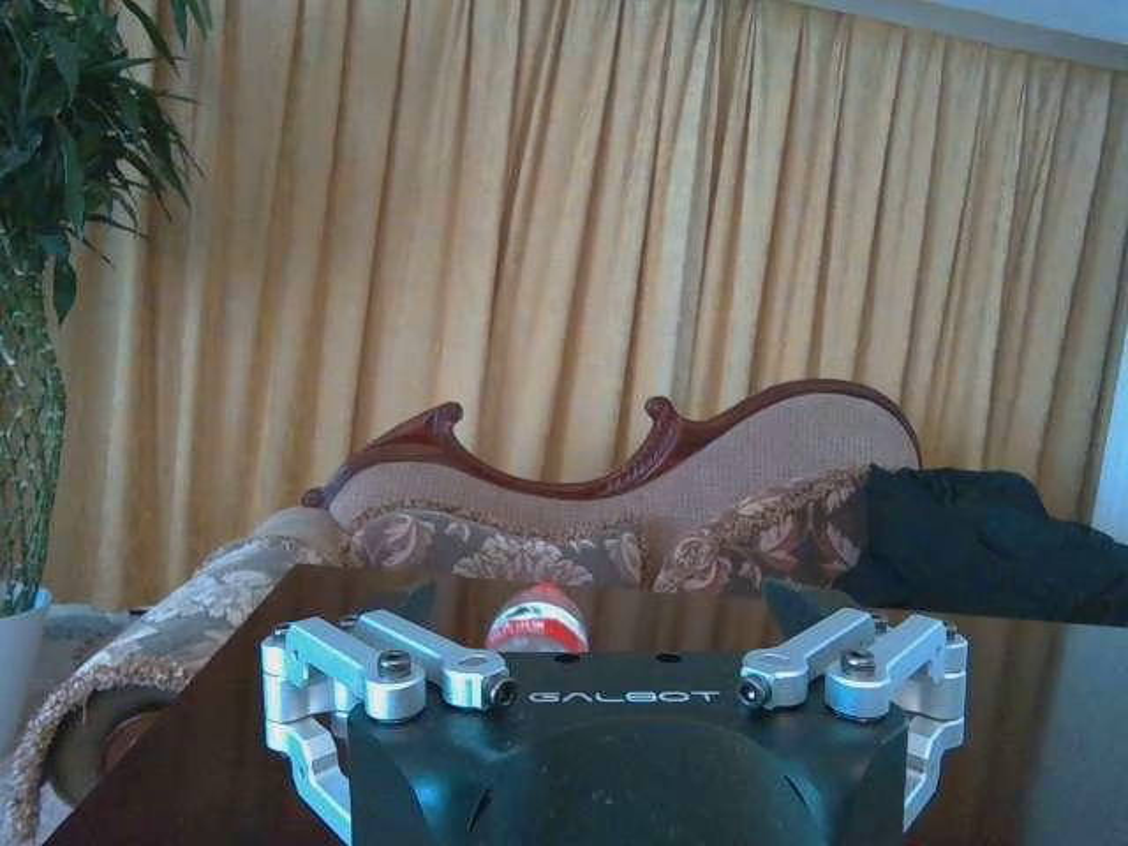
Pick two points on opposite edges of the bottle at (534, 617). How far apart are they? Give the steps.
Physical span ≈ 5.5 cm
Edges: (494, 617), (582, 617)
Span in the image = 582 − 494 = 88 px
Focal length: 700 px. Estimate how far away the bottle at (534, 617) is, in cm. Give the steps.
Distance from the camera = focal length × physical span / span in the image = 700 × 5.5 / 88 = 43.8 cm
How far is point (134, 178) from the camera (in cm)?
205.0
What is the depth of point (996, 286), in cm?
254.0
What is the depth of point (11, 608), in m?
1.597
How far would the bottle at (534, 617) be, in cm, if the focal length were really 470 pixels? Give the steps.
Distance from the camera = focal length × physical span / span in the image = 470 × 5.5 / 88 = 29.4 cm
